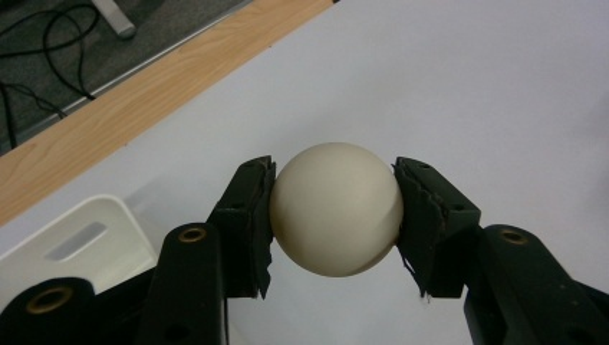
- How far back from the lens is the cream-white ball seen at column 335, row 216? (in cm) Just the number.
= 8
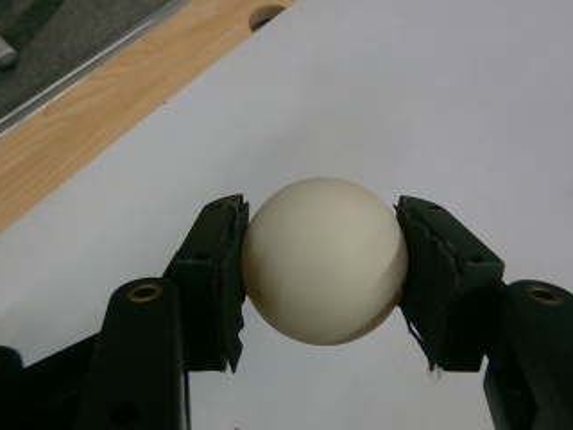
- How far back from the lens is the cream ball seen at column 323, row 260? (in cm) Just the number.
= 8
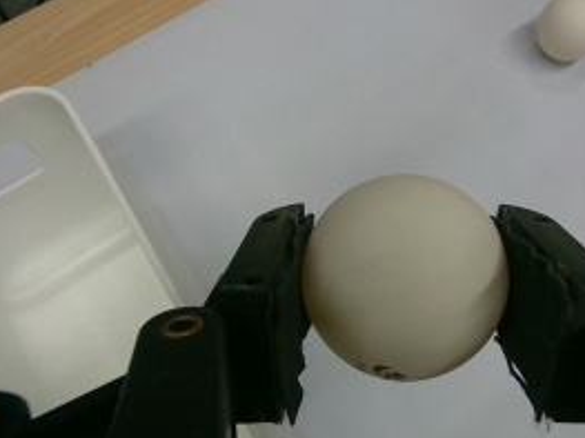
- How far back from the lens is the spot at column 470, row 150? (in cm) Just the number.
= 27
